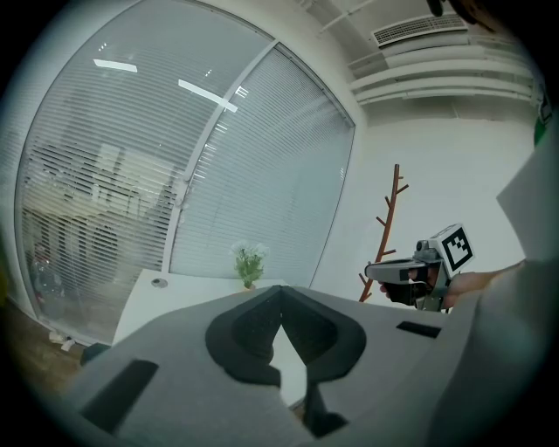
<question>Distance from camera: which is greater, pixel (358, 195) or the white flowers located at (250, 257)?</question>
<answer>Pixel (358, 195) is further.</answer>
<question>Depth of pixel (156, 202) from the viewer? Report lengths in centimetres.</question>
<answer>I'd say 42 centimetres.</answer>
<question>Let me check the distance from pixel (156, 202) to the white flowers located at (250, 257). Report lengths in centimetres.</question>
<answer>My estimate is 45 centimetres.</answer>
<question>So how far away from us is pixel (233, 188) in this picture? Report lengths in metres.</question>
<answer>That's 0.61 metres.</answer>
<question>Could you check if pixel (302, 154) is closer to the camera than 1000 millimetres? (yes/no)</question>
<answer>Yes.</answer>
